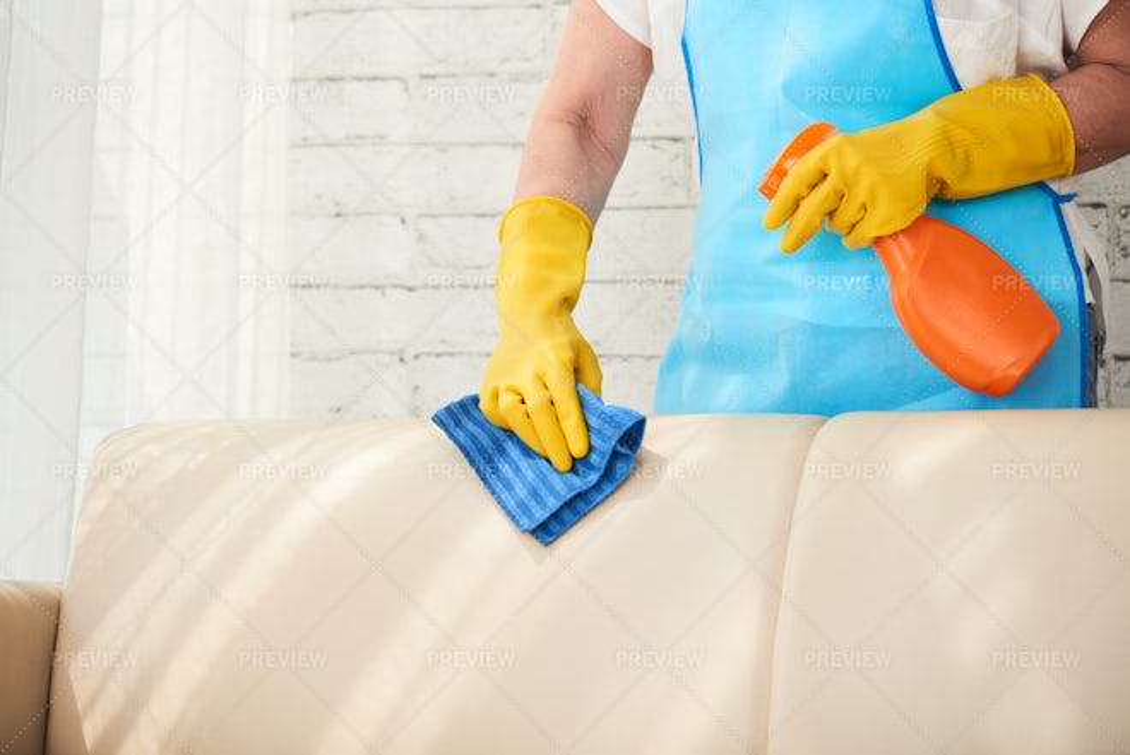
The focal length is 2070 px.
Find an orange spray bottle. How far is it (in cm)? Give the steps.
Pixel: (952, 295)
Edges: (791, 144), (1031, 367)
Apparent span = √((1031 - 791)² + (367 - 144)²) = 328 px
True span ≈ 25.8 cm
Depth = focal length × true span / apparent span = 2070 × 25.8 / 328 = 162.8 cm
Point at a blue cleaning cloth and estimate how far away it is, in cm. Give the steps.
Pixel: (536, 475)
Edges: (432, 420), (630, 468)
Apparent span = √((630 - 432)² + (468 - 420)²) = 204 px
True span ≈ 16.3 cm
Depth = focal length × true span / apparent span = 2070 × 16.3 / 204 = 165.4 cm
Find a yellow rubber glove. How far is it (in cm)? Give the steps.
Pixel: (927, 161)
Edges: (766, 216), (1067, 117)
Apparent span = √((1067 - 766)² + (216 - 117)²) = 317 px
True span ≈ 25.8 cm
Depth = focal length × true span / apparent span = 2070 × 25.8 / 317 = 168.5 cm
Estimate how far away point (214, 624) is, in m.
1.721
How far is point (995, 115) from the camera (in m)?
1.689
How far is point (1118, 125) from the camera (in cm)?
174.0
